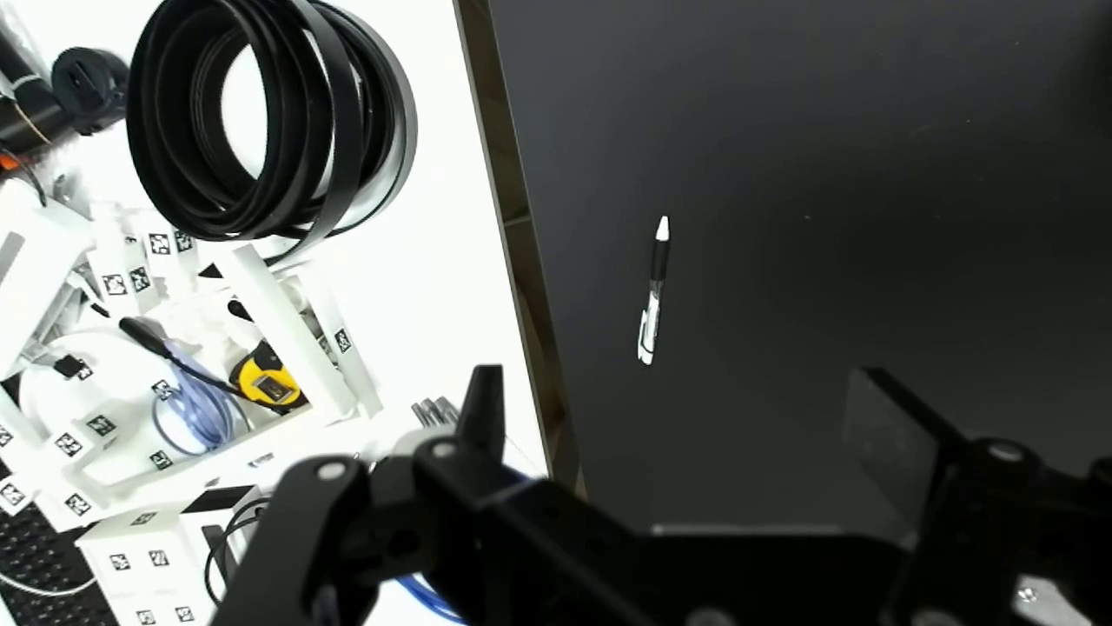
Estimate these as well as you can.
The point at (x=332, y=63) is 3.4 cm above the table.
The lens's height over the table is 52.7 cm.
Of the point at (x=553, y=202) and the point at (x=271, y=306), the point at (x=271, y=306) is higher.
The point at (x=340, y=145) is 4.4 cm above the table.
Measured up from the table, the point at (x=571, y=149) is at 0.0 cm.
